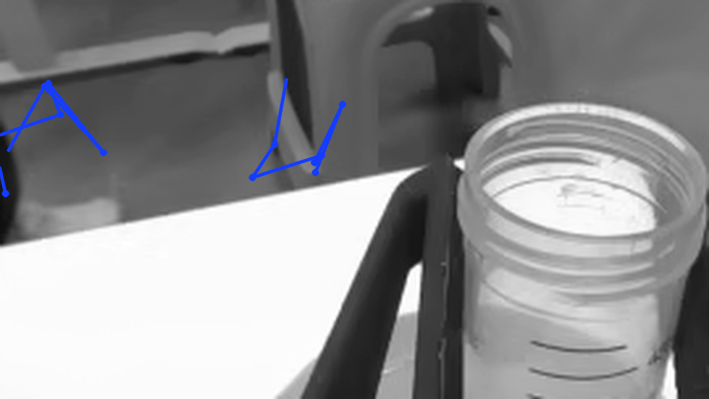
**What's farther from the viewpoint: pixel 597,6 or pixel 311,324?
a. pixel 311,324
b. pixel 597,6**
b

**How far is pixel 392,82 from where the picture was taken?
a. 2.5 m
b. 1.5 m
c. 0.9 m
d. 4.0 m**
b

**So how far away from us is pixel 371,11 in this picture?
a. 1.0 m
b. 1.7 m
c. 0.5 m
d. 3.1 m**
a

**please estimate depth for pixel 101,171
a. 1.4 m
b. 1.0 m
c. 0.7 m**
a

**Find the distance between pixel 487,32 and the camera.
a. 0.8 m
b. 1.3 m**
b

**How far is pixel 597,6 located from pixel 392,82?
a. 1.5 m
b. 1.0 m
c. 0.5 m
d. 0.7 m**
c

